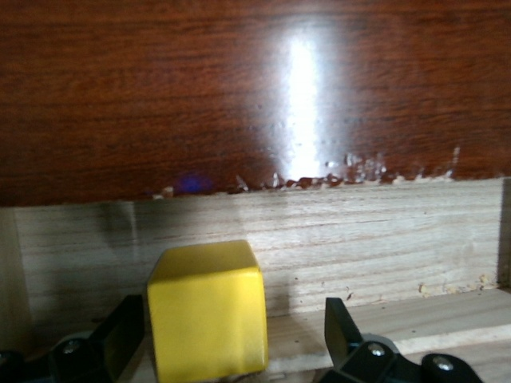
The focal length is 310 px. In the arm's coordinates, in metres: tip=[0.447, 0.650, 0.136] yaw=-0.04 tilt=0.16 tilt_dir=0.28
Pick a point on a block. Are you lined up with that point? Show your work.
Block: at (204, 287)
Where the gripper would land: (237, 305)
Error right in the picture ~ -0.017 m
Error up in the picture ~ 0.022 m
Picture right, in the arm's axes = (cos(yaw), sin(yaw)) = (cos(-0.04), sin(-0.04)) = (0.999, -0.040)
Picture up, in the arm's axes = (-sin(yaw), cos(yaw)) = (0.040, 0.999)
Move = error right * picture right + error up * picture up = -0.017 * (0.999, -0.040) + 0.022 * (0.040, 0.999) = (-0.016, 0.023) m
Target = tip + move = (0.447, 0.650) + (-0.016, 0.023) = (0.431, 0.673) m
Length of the move = sqrt((-0.016)**2 + 0.023**2) = 0.028 m
Lined up (within 0.02 m)? 0.028 >= 0.02, so no
